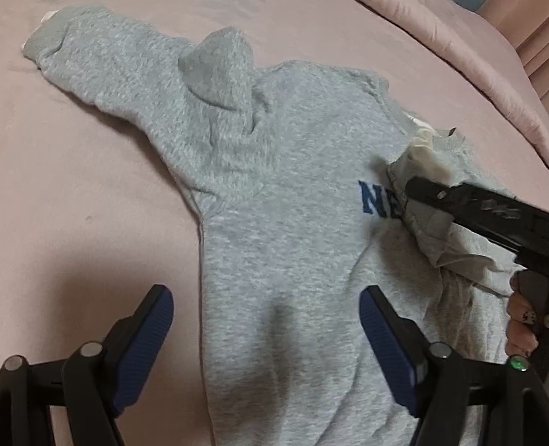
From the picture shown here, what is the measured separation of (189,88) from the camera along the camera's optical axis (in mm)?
213

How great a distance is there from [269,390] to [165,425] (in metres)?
0.061

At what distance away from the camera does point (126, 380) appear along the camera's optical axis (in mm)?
66

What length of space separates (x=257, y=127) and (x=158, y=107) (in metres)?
0.079

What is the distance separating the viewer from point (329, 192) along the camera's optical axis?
0.729 ft

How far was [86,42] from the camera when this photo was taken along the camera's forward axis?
6.82 inches

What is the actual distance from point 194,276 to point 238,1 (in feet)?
1.174

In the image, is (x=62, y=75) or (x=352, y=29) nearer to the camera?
(x=62, y=75)

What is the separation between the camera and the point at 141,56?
0.214m

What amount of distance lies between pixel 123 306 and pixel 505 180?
0.570 meters

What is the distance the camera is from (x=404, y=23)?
48.4cm

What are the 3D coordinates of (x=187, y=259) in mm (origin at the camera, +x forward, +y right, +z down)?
(170, -51, 22)

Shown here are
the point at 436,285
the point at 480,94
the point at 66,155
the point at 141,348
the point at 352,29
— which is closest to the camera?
the point at 141,348

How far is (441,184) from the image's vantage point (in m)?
0.194

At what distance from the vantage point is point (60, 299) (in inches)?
5.09

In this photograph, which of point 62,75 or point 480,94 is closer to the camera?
point 62,75

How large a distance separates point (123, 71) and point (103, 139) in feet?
0.207

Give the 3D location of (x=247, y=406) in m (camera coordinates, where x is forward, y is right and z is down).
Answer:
(0.140, -0.014, 0.100)

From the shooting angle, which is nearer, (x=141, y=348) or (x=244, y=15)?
(x=141, y=348)

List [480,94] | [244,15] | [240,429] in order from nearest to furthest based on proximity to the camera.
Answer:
1. [240,429]
2. [244,15]
3. [480,94]

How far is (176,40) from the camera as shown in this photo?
8.77 inches

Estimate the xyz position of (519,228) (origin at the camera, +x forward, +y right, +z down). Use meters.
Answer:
(0.121, 0.131, 0.005)

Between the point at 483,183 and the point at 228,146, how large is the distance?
33.8 cm
